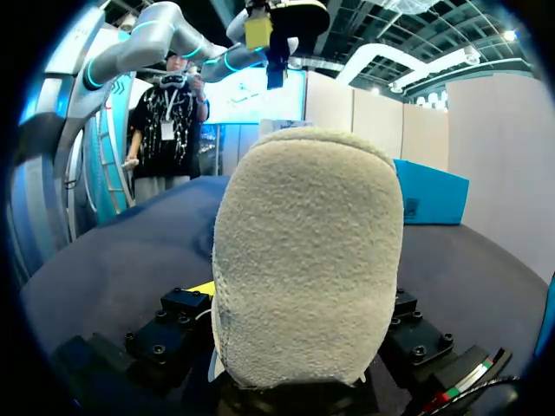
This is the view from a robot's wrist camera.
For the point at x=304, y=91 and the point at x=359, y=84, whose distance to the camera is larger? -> The point at x=359, y=84
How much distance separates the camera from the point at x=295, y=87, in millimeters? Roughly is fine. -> 1520 millimetres
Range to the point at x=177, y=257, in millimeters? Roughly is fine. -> 188 millimetres
